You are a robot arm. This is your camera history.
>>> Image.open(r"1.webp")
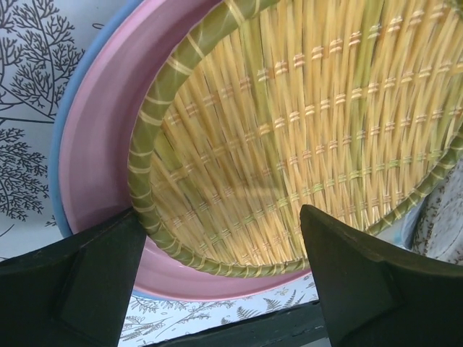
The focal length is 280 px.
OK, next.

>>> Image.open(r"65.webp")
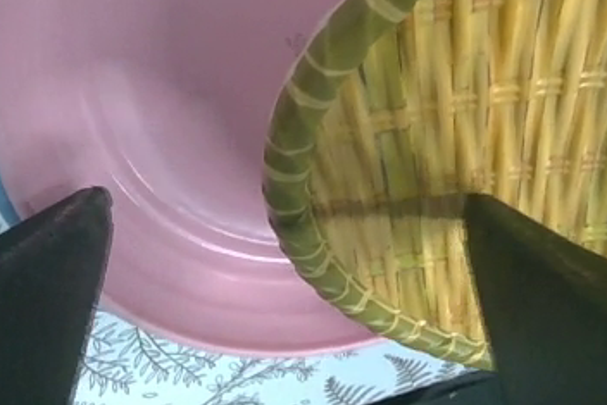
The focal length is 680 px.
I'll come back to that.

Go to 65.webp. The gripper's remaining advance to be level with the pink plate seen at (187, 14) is 3.6 cm.
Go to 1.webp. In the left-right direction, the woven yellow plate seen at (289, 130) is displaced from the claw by 3.2 cm to the right.
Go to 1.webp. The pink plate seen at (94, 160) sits 6.8 cm from the gripper's fingertips.
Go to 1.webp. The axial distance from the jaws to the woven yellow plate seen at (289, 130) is 2.2 cm.
